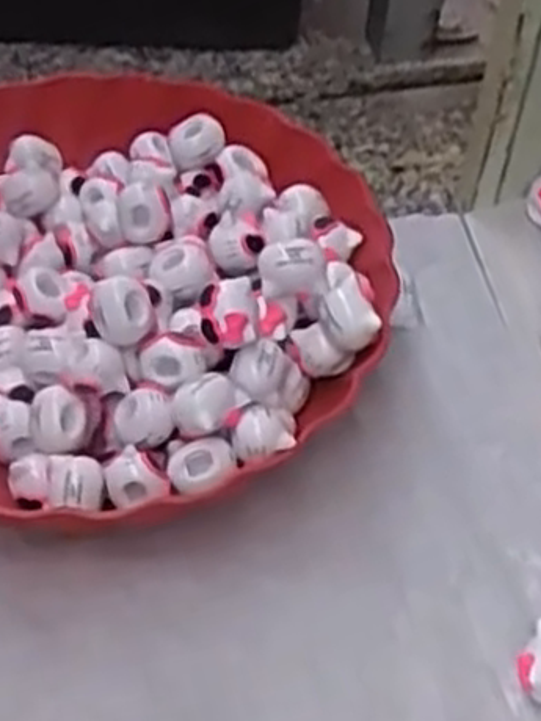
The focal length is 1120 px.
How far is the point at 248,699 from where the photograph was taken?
0.374m

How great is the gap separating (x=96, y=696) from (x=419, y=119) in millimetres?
363

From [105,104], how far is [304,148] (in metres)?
0.101

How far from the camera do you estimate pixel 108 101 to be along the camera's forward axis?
532 millimetres

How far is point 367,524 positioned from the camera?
42.7cm

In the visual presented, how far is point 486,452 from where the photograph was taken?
461mm

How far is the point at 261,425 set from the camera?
1.336 feet

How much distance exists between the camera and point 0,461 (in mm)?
430

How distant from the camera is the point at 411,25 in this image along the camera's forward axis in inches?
24.26

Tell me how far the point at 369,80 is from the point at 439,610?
1.063 ft

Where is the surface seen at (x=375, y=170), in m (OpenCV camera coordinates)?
(0.052, -0.095, 0.576)

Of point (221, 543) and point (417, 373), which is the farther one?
point (417, 373)

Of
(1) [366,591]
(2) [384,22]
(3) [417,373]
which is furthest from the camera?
(2) [384,22]

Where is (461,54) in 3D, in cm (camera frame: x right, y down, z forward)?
(10.4, -16.8, 63.8)

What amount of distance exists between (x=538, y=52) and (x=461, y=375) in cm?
13.4

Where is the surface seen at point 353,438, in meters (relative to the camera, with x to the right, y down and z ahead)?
(0.033, 0.031, 0.454)

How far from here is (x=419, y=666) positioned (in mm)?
387

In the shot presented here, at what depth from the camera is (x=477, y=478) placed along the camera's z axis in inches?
17.80

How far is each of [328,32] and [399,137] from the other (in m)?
0.085

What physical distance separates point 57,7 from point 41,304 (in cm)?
39.3

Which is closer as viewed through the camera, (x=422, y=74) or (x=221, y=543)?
(x=221, y=543)

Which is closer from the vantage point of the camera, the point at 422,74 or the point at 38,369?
the point at 38,369

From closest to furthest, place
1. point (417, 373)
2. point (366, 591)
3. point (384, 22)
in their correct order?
point (366, 591) < point (417, 373) < point (384, 22)
